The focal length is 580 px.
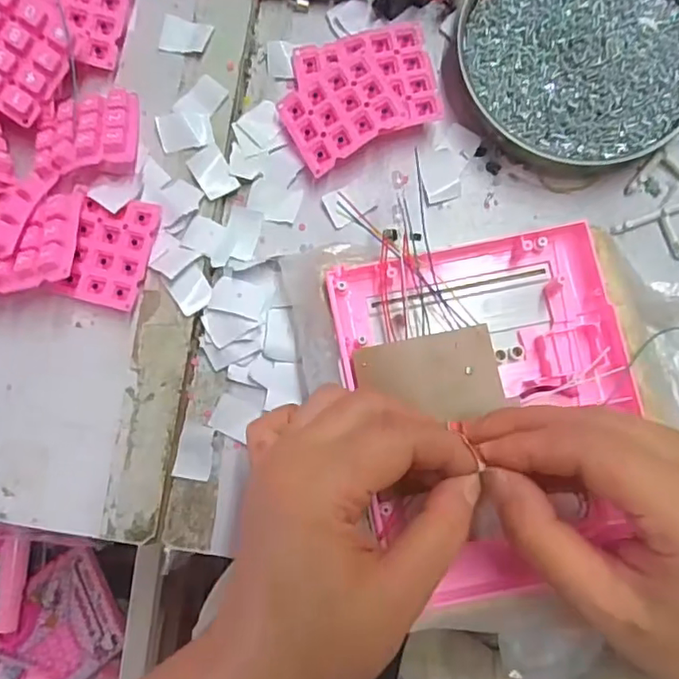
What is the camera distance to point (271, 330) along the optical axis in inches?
12.55

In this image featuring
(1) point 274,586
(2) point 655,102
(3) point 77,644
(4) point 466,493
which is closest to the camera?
(1) point 274,586

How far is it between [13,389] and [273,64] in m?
0.236

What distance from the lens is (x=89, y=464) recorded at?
30.6 centimetres

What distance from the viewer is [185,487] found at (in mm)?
313

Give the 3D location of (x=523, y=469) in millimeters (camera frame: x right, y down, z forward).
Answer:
(67, 48, 211)

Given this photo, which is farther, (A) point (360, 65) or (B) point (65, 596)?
(B) point (65, 596)

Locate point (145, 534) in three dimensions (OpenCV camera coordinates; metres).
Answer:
(-0.100, 0.101, 0.299)

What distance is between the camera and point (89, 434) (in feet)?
1.013

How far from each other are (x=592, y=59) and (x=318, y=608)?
1.042ft

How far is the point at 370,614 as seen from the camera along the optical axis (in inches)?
7.73

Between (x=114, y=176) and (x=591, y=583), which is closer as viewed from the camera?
(x=591, y=583)

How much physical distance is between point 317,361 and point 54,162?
0.582 feet

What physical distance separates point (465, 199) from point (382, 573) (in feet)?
0.707

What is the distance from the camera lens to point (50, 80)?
30.8 centimetres

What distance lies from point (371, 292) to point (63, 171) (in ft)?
0.585

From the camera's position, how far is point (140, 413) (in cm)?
30.9

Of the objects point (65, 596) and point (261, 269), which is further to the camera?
point (65, 596)

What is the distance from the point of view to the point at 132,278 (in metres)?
0.309

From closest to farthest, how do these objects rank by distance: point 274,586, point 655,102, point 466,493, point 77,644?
point 274,586 < point 466,493 < point 655,102 < point 77,644

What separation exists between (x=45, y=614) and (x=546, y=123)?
0.683m

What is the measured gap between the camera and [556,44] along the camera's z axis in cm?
32.9

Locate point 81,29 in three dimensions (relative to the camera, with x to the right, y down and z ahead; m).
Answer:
(-0.144, -0.172, 0.321)
